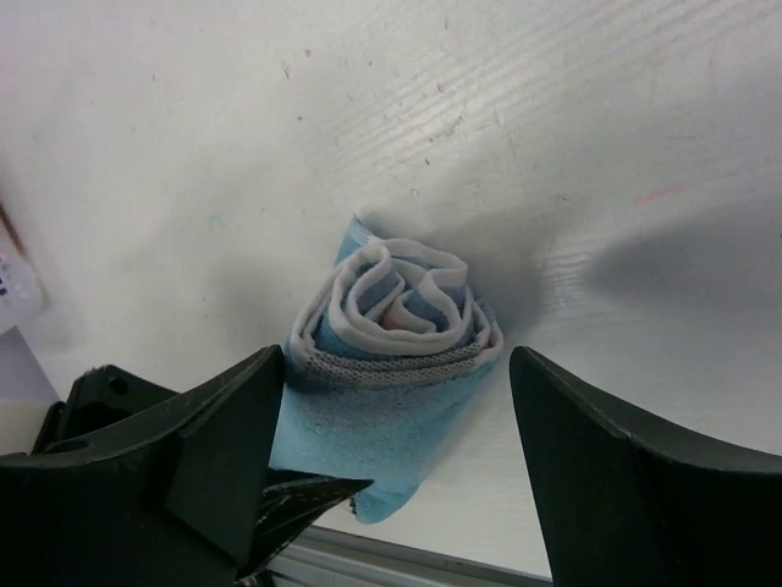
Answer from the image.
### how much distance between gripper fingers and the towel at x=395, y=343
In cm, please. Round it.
1

